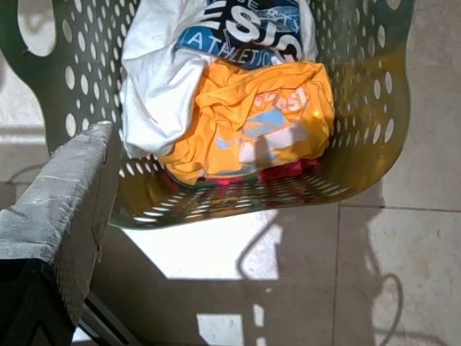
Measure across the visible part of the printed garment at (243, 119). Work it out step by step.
Real span ≈ 12.1 cm
Edges: (235, 66), (253, 173)
Span in the image = √((253 − 235)² + (173 − 66)²) = 109 px
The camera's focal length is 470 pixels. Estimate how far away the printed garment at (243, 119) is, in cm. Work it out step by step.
Distance from the camera = focal length × real span ÷ span in the image = 470 × 12.1 ÷ 109 = 52.2 cm
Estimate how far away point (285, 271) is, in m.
0.646
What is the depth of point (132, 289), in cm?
64.0
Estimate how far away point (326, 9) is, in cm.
55.6
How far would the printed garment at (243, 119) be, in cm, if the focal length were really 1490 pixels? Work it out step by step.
Distance from the camera = focal length × real span ÷ span in the image = 1490 × 12.1 ÷ 109 = 165.4 cm
